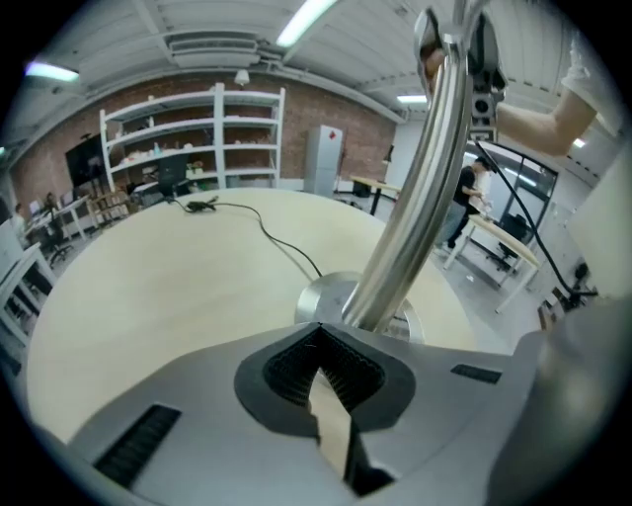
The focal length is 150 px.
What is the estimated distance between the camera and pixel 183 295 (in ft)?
0.512

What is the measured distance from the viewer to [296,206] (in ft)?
1.585

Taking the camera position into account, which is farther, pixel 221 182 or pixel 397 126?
pixel 397 126

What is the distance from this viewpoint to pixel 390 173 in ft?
14.427

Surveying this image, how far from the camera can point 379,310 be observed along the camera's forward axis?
0.114 metres

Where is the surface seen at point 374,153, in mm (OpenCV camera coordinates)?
(1663, -2895, 3854)

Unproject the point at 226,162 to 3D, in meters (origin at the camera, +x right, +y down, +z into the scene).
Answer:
(-1.761, -1.672, 2.329)

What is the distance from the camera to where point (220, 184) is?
2023 mm

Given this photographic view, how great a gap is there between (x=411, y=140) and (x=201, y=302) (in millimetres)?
5591

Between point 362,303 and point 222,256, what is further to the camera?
point 222,256

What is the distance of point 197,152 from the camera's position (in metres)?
1.892

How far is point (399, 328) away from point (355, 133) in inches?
174.90

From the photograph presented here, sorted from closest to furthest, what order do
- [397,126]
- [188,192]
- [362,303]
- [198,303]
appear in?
[362,303], [198,303], [188,192], [397,126]

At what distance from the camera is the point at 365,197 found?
13.517 feet

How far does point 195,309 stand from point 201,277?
5.9 cm

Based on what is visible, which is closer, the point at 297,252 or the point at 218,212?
the point at 297,252

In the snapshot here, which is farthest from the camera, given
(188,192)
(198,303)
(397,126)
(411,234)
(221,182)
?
(397,126)

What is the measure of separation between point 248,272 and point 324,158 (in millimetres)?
3141

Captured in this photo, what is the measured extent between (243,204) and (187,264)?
1.006ft

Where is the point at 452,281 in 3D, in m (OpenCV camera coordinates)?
(1.668, 0.387, 1.473)

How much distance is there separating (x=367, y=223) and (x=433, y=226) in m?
0.355

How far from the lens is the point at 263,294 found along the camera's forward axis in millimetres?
182

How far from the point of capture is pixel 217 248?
0.806 feet
